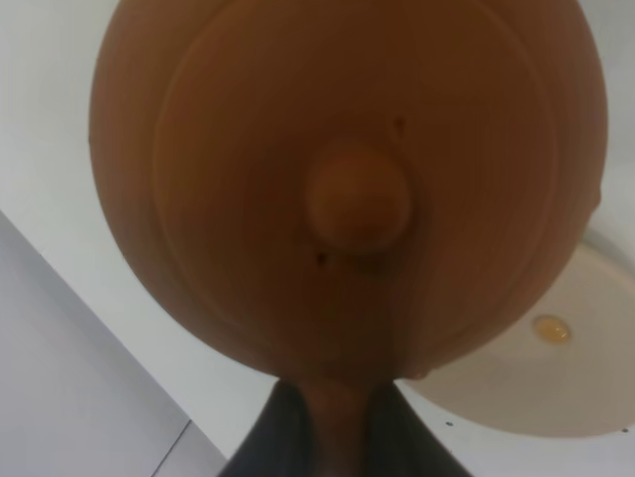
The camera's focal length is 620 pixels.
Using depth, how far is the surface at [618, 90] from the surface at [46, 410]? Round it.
~14 inches
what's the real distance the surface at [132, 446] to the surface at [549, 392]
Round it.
My estimate is 11 inches.
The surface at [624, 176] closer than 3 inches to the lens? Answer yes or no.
no
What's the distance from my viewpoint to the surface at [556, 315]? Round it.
It's roughly 9 inches from the lens.
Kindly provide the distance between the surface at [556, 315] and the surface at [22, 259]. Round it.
My estimate is 11 inches.
